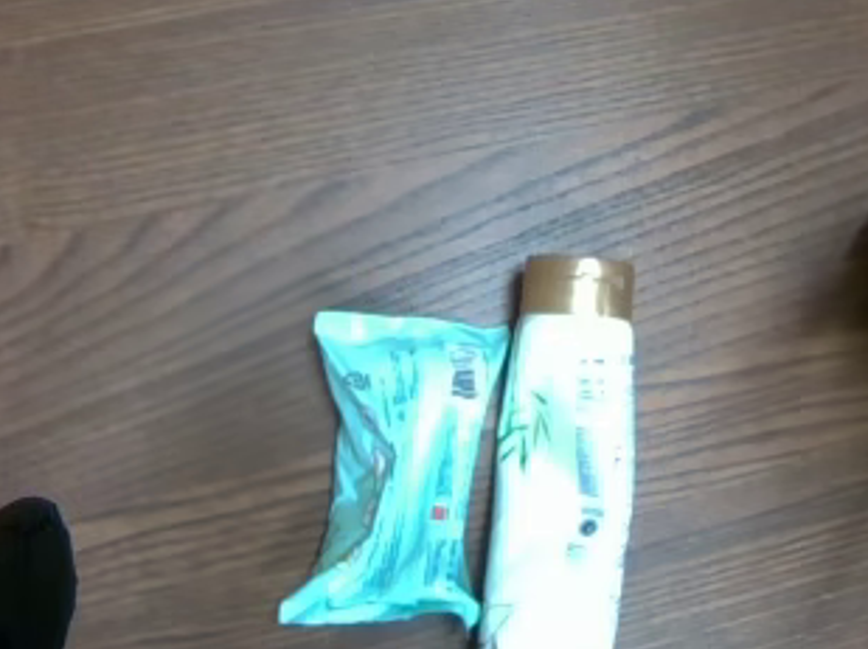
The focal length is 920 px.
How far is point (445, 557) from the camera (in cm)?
36.3
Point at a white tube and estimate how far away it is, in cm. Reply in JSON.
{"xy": [571, 411], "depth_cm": 36.9}
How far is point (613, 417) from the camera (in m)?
0.37
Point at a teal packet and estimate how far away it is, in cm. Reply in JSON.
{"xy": [408, 366], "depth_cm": 38.1}
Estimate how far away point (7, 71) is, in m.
0.41
